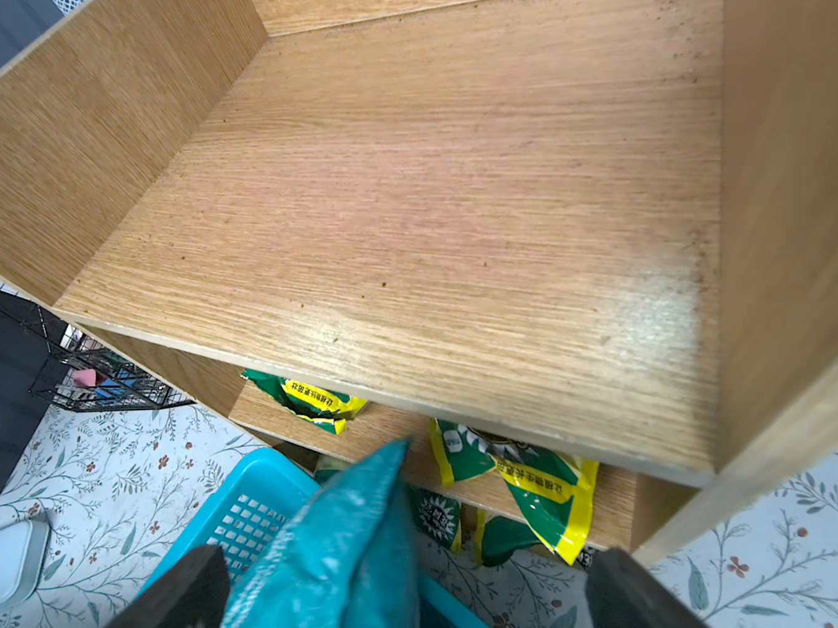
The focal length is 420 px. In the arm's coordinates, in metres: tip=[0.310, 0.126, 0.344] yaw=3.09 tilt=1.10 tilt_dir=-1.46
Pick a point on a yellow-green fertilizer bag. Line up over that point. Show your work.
Yellow-green fertilizer bag: pixel (550, 480)
Where the gripper would land: (526, 627)
Offset right in the picture ~ 0.035 m
Offset up in the picture ~ 0.055 m
Picture right, in the arm's axes = (cos(yaw), sin(yaw)) = (cos(3.09), sin(3.09)) = (-0.999, 0.052)
Picture up, in the arm's axes = (-sin(yaw), cos(yaw)) = (-0.052, -0.999)
Move = offset right * picture right + offset up * picture up = 0.035 * (-0.999, 0.052) + 0.055 * (-0.052, -0.999) = (-0.038, -0.053) m
Goal = tip + move = (0.310, 0.126) + (-0.038, -0.053) = (0.272, 0.073) m
Length of the move = sqrt((-0.038)**2 + (-0.053)**2) = 0.065 m
Lined up already (within 0.02 m)? 0.065 >= 0.02, so no
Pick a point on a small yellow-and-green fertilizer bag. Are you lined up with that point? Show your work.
Small yellow-and-green fertilizer bag: pixel (323, 407)
Where the gripper would land: (526, 627)
Offset right in the picture ~ -0.105 m
Offset up in the picture ~ 0.111 m
Picture right, in the arm's axes = (cos(yaw), sin(yaw)) = (cos(3.09), sin(3.09)) = (-0.999, 0.052)
Picture up, in the arm's axes = (-sin(yaw), cos(yaw)) = (-0.052, -0.999)
Move = offset right * picture right + offset up * picture up = -0.105 * (-0.999, 0.052) + 0.111 * (-0.052, -0.999) = (0.099, -0.116) m
Goal = tip + move = (0.310, 0.126) + (0.099, -0.116) = (0.409, 0.010) m
Length of the move = sqrt(0.099**2 + (-0.116)**2) = 0.153 m
Lined up (within 0.02 m)? 0.153 >= 0.02, so no
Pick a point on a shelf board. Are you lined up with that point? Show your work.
Shelf board: pixel (426, 226)
Where the gripper would land: (526, 627)
Offset right in the picture ~ 0.000 m
Offset up in the picture ~ 0.120 m
Picture right, in the arm's axes = (cos(yaw), sin(yaw)) = (cos(3.09), sin(3.09)) = (-0.999, 0.052)
Picture up, in the arm's axes = (-sin(yaw), cos(yaw)) = (-0.052, -0.999)
Move = offset right * picture right + offset up * picture up = 0.000 * (-0.999, 0.052) + 0.120 * (-0.052, -0.999) = (-0.006, -0.120) m
Goal = tip + move = (0.310, 0.126) + (-0.006, -0.120) = (0.304, 0.006) m
Length of the move = sqrt((-0.006)**2 + (-0.120)**2) = 0.120 m
Lined up (within 0.02 m)? 0.120 >= 0.02, so no
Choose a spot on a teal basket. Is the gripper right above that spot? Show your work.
Teal basket: pixel (265, 490)
Where the gripper would land: (526, 627)
Offset right in the picture ~ -0.228 m
Offset up in the picture ~ 0.101 m
Picture right, in the arm's axes = (cos(yaw), sin(yaw)) = (cos(3.09), sin(3.09)) = (-0.999, 0.052)
Picture up, in the arm's axes = (-sin(yaw), cos(yaw)) = (-0.052, -0.999)
Move = offset right * picture right + offset up * picture up = -0.228 * (-0.999, 0.052) + 0.101 * (-0.052, -0.999) = (0.223, -0.113) m
Goal = tip + move = (0.310, 0.126) + (0.223, -0.113) = (0.533, 0.013) m
Length of the move = sqrt(0.223**2 + (-0.113)**2) = 0.250 m
Lined up (within 0.02 m)? 0.250 >= 0.02, so no
